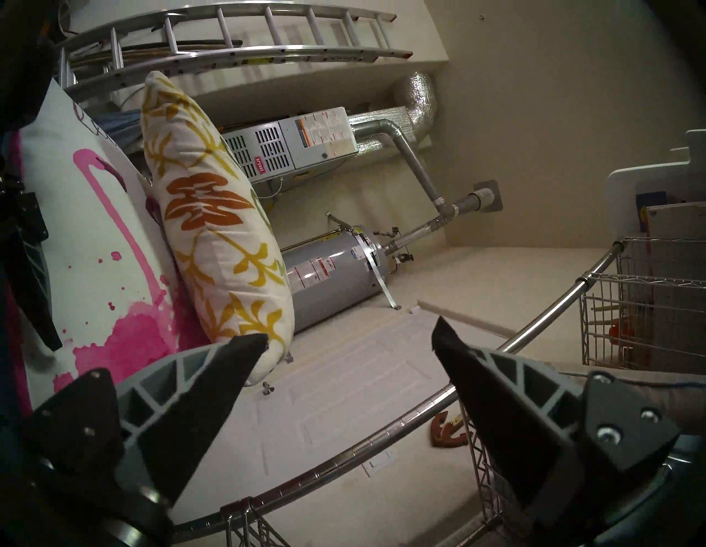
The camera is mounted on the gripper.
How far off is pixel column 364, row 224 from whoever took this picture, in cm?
Roughly 271.7 cm.
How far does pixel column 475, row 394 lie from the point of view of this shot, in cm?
Pixel column 475, row 394 sits about 8.0 cm away.
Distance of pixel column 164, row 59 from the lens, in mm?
1045 mm, roughly.
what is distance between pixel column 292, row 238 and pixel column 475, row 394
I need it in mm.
Looks like 2450 mm.
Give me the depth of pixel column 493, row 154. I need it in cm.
About 213.5 cm.
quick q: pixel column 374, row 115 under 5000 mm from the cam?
yes
